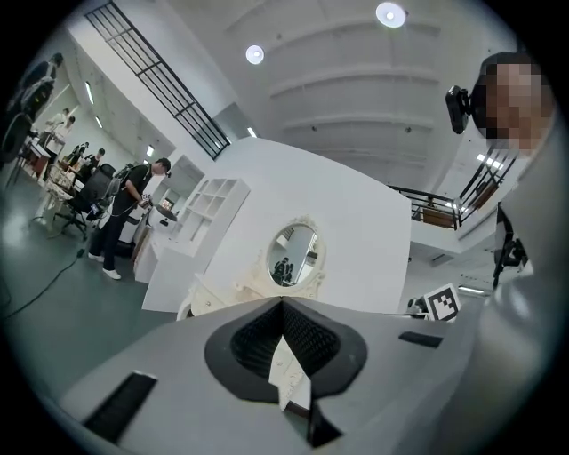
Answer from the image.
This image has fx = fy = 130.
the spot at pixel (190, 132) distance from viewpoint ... 2.43 m
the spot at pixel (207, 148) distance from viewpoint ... 3.00 m
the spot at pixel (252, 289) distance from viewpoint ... 1.01 m
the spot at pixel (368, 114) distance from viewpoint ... 2.90 m
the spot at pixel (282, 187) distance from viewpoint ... 1.59 m
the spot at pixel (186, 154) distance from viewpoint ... 2.44 m
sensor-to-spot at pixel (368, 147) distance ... 3.89 m
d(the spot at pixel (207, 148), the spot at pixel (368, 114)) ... 4.75 m
